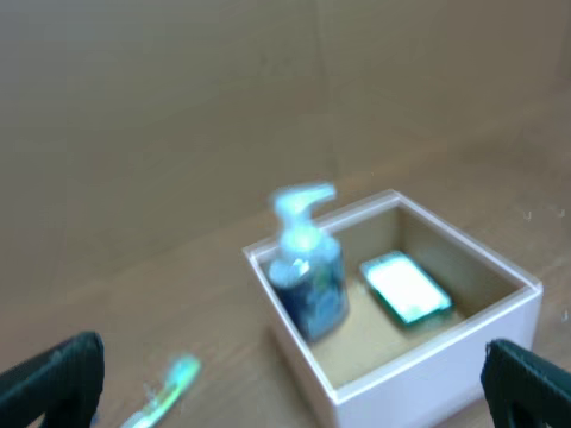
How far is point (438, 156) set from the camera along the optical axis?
2.291 feet

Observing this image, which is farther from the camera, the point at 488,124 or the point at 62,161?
the point at 488,124

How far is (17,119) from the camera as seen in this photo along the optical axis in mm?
469

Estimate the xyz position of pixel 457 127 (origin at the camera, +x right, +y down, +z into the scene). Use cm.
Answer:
(35.4, -17.8, 78.3)

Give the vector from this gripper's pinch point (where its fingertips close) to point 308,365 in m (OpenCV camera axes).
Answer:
(0.016, 0.080, 0.193)

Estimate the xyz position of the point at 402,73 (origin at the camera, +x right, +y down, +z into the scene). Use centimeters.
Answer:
(21.4, -25.7, 69.6)

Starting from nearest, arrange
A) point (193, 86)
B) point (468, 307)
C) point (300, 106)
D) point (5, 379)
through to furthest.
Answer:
point (5, 379), point (468, 307), point (193, 86), point (300, 106)

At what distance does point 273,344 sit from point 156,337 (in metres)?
0.15

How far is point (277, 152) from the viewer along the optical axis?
651 millimetres

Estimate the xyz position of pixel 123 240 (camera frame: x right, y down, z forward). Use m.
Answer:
(-0.248, 0.041, 0.598)

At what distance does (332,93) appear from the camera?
2.131 ft

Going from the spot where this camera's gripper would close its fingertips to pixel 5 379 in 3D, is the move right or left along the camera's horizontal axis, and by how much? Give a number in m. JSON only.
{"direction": "left", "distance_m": 0.052}

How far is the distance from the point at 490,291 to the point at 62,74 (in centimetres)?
52.7

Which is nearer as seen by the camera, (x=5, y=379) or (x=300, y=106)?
(x=5, y=379)

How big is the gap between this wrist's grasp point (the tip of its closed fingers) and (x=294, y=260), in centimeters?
27.0

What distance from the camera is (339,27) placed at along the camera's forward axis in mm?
603

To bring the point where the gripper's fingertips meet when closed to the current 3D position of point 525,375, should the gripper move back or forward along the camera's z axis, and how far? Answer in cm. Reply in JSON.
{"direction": "back", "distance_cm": 1.9}

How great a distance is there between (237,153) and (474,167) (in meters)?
0.40

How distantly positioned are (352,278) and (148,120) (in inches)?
13.73

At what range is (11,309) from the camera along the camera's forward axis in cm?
55.9

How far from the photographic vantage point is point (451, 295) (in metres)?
0.40

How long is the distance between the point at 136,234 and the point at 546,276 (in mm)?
557

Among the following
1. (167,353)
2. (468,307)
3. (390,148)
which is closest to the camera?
(468,307)

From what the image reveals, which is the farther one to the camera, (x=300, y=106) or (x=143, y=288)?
(x=300, y=106)

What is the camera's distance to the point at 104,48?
0.48 meters

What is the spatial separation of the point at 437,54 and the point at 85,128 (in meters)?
0.61

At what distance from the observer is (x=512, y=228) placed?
0.50m
